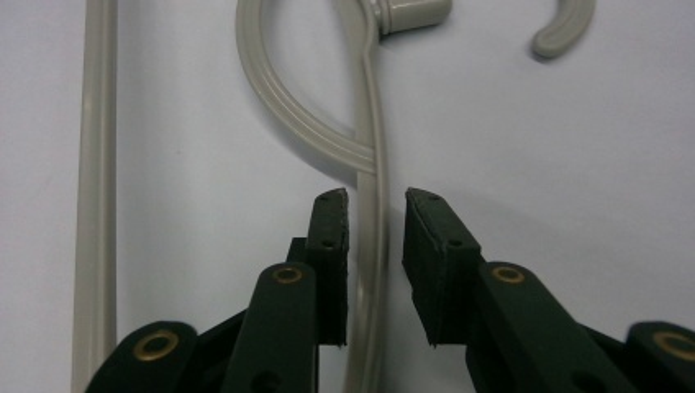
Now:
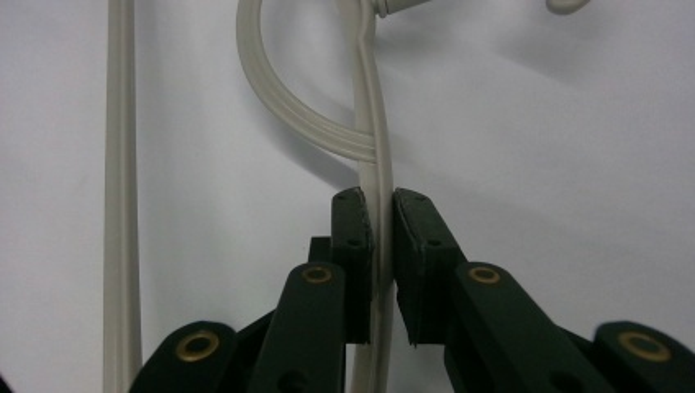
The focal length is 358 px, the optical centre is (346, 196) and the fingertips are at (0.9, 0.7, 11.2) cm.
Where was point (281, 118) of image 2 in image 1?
[279, 121]
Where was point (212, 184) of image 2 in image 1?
[196, 185]
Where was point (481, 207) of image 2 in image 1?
[489, 209]
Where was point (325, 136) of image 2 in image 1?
[326, 144]
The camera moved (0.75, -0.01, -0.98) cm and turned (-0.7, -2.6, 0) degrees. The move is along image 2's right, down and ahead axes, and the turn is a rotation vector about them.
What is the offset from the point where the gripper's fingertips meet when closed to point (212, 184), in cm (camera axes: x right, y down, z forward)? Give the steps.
Same point in image 1: (196, 185)
Lens distortion: small
With the camera's turn undone = (196, 185) rotated by (0.7, 2.6, 0) degrees = (215, 181)
Shift in x = 215 - 212 = 3 px, too small to triangulate
Estimated depth ≈ 14.1 cm
Right of the camera = (x - centre x) · depth / focal length = (212 - 346) · 14.1 / 358 = -5.3 cm
Down from the camera = (y - centre y) · depth / focal length = (184 - 196) · 14.1 / 358 = -0.5 cm
Offset = (right, down, depth) - fingertips = (-5.3, -0.5, 14.1) - (0.9, 0.7, 11.2) = (-6.2, -1.2, 2.9) cm
Between the fingers? no
